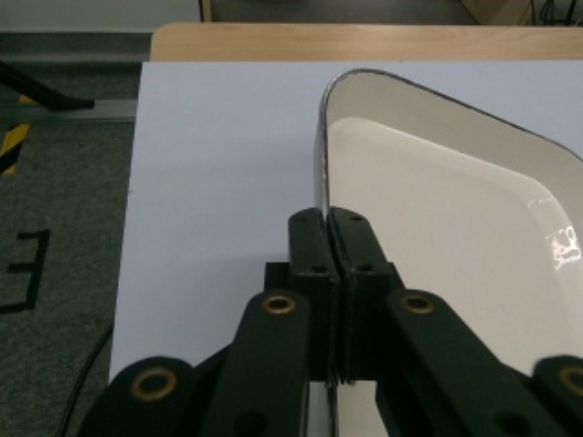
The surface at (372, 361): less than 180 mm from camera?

Yep.

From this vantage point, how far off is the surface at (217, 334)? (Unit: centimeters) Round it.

18

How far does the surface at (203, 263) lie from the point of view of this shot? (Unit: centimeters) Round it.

20

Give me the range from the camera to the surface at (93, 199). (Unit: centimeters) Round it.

97

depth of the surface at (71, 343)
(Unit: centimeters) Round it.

77

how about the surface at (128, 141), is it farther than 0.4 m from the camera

Yep.

